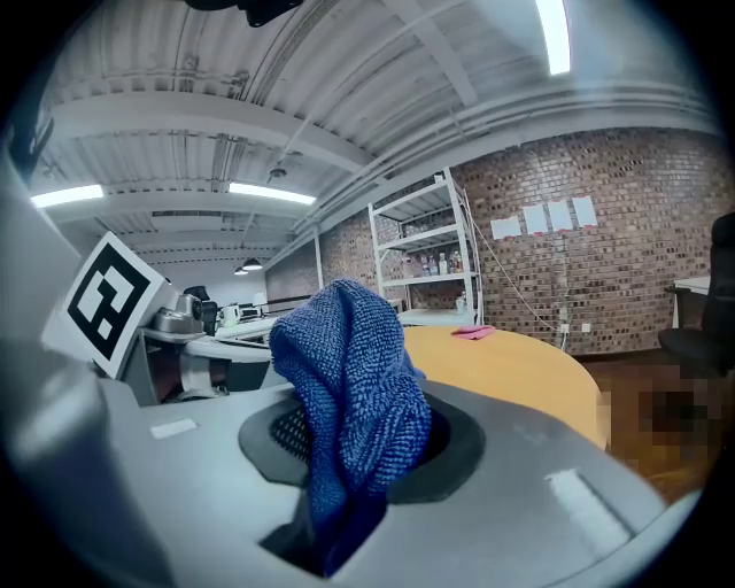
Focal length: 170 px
Operator: Verify: point (408, 315) has smaller depth from the camera than point (489, 354). Yes or no?
Robot: no
Operator: between point (474, 381) and point (384, 141) which is further from camera
Robot: point (384, 141)
Operator: Range to point (248, 319) in feet?
Robot: 7.1
Operator: Tell me the distance between point (384, 141) and point (489, 354). I need it in feet.
Robot: 9.1
Operator: Say how far point (474, 381) is from point (340, 188). I need it in feet.
Robot: 9.5
Operator: Could you tell me how far apart point (248, 319) and point (402, 272) really are in feet?
Robot: 7.7
Operator: How far is point (402, 272) from where the picture was taken in feet?
Robot: 8.3
Operator: What's the depth of point (340, 188) in this frame in feet?
Robot: 8.2
